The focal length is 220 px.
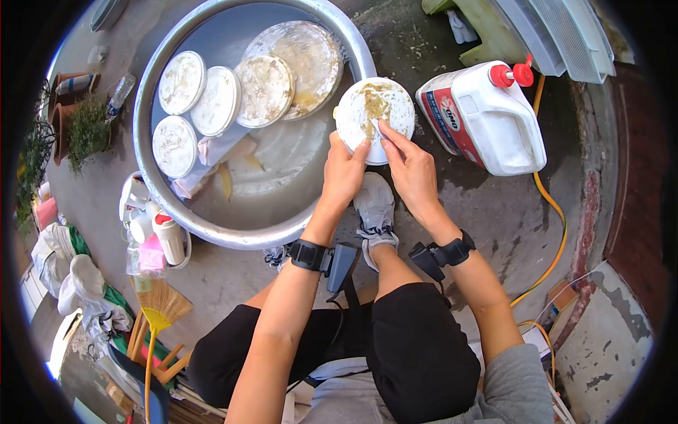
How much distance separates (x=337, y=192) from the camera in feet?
0.98

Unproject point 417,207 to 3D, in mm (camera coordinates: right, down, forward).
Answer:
(101, -16, 291)

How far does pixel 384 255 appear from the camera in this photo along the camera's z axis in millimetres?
426

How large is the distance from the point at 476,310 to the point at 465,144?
0.943 ft

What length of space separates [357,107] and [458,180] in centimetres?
37.4

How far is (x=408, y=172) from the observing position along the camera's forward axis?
287 millimetres

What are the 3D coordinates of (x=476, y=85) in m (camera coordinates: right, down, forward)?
(0.183, -0.185, 0.217)

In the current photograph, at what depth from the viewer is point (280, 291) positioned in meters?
0.27

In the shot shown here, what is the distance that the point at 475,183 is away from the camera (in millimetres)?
531

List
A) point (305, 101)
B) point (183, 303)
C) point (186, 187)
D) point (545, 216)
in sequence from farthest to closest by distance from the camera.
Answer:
point (183, 303), point (545, 216), point (186, 187), point (305, 101)

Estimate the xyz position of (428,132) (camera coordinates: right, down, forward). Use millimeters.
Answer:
(203, -209, 469)

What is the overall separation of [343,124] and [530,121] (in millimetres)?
280

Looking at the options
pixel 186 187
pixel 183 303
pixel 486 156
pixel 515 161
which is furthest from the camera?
pixel 183 303

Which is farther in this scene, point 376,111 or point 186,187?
point 186,187

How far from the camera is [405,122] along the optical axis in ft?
1.11

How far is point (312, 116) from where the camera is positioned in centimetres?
42.8

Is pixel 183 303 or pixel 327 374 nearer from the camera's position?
pixel 327 374

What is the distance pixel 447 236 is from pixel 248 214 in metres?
0.50

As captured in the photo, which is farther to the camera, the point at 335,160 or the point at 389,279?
the point at 389,279

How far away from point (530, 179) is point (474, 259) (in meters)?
0.52

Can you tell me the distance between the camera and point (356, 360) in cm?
34.6

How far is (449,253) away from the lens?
0.28m

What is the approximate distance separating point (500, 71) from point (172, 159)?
625mm
